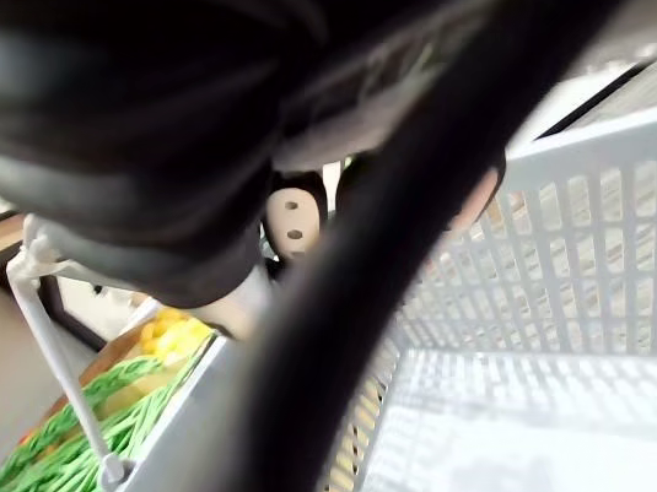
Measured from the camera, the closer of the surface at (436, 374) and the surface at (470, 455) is the surface at (470, 455).
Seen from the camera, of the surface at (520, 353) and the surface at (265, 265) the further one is the surface at (520, 353).
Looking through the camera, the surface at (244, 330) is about 9.5 centimeters away.
